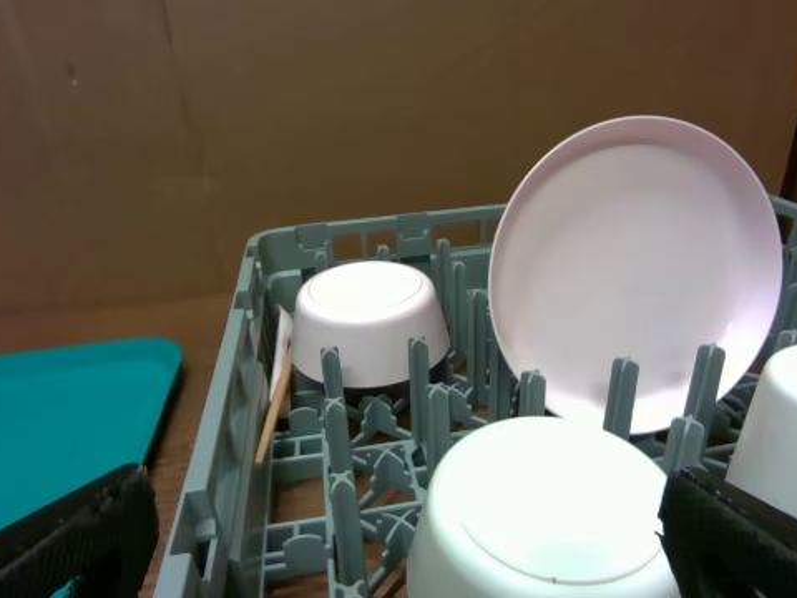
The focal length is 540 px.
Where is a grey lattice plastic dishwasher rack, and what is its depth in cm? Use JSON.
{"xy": [238, 553], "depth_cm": 23.0}
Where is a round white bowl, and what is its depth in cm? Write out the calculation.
Pixel: (367, 304)
Edges: (294, 324), (445, 324)
Size in pixels = 445 − 294 = 151 px
Physical size ≈ 10.3 cm
Distance = focal length × physical size ÷ size in pixels = 540 × 10.3 ÷ 151 = 36.8 cm
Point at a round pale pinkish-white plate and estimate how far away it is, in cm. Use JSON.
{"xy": [636, 274], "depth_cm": 32.7}
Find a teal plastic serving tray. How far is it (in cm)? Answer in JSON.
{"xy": [9, 426], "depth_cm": 41.8}
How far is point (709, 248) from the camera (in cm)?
32.8
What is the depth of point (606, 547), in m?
0.174
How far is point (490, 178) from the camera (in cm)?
58.6
